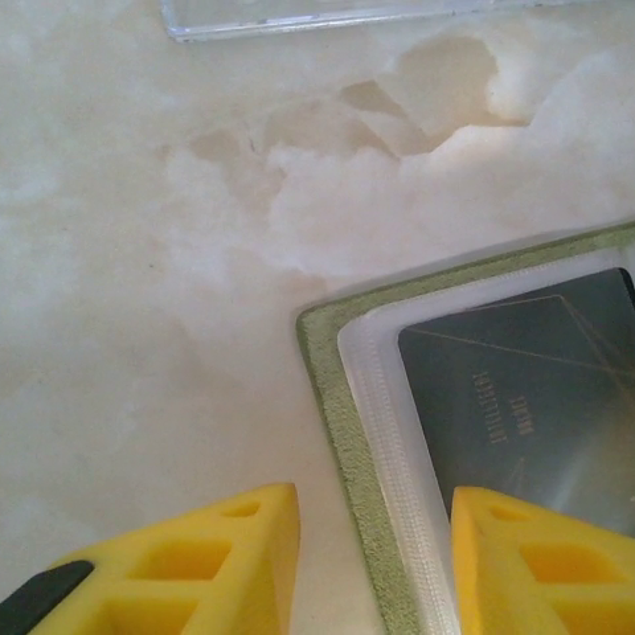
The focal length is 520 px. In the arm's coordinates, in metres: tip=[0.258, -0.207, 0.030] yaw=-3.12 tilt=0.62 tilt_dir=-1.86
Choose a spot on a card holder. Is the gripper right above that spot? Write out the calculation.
Card holder: at (324, 397)
Where the gripper would land: (357, 492)
Gap right in the image: about -0.008 m
Gap up in the image: about 0.020 m
Image right, in the arm's axes = (cos(yaw), sin(yaw)) = (cos(-3.12), sin(-3.12)) = (-1.000, -0.022)
Image up, in the arm's axes = (-sin(yaw), cos(yaw)) = (0.022, -1.000)
Move = gap right * image right + gap up * image up = -0.008 * (-1.000, -0.022) + 0.020 * (0.022, -1.000) = (0.008, -0.020) m
New position = tip + move = (0.258, -0.207) + (0.008, -0.020) = (0.266, -0.227) m
Length of the move = sqrt(0.008^2 + (-0.020)^2) = 0.022 m
Lined up (within 0.02 m)? 0.022 >= 0.02, so no
